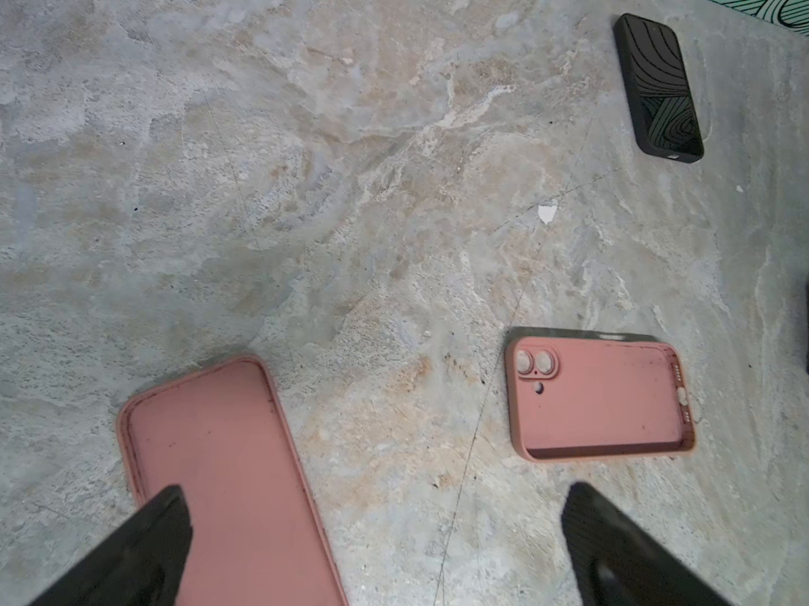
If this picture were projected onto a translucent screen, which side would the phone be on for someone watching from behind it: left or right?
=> Left.
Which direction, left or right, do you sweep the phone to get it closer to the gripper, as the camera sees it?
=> Left.
